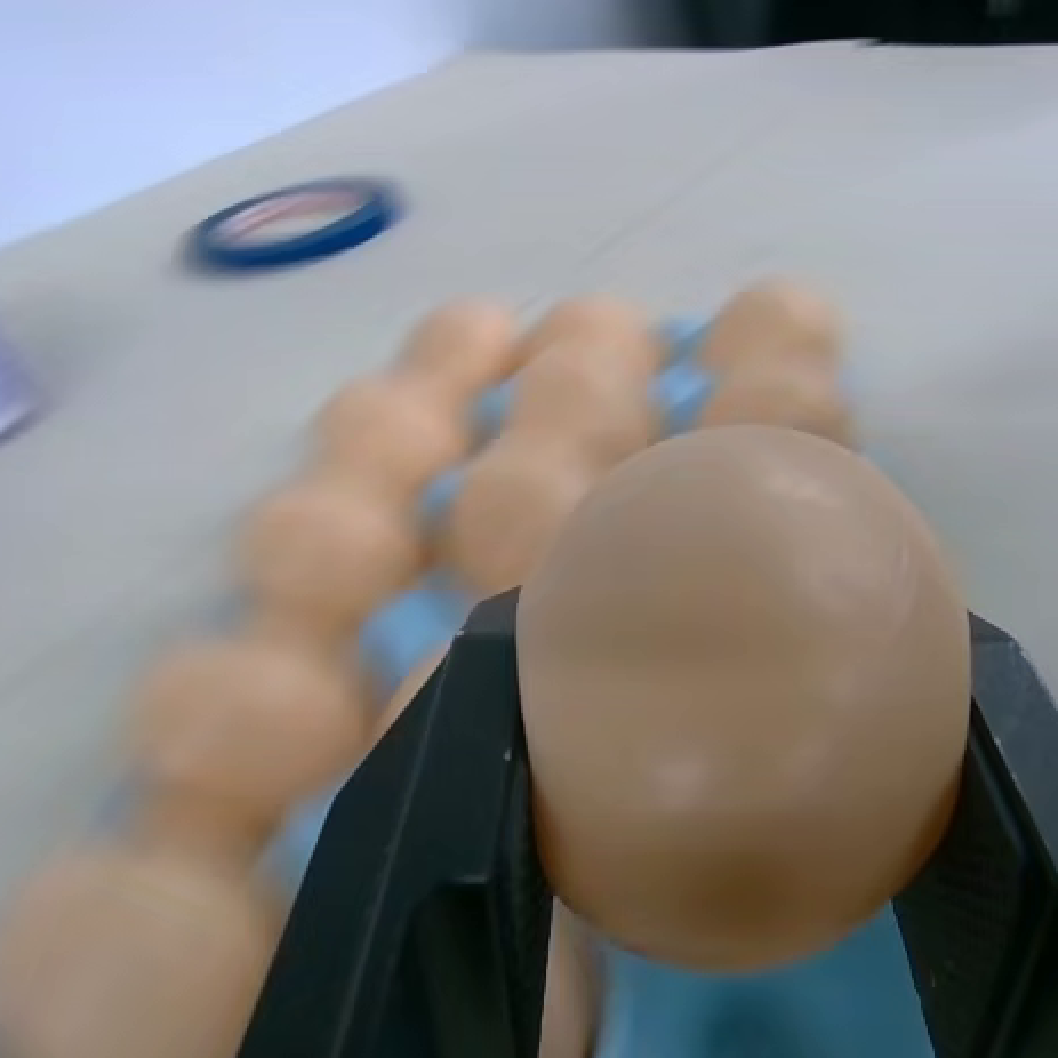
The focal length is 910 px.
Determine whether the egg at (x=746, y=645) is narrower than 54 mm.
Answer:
Yes
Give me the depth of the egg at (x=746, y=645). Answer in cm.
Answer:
Roughly 6.6 cm
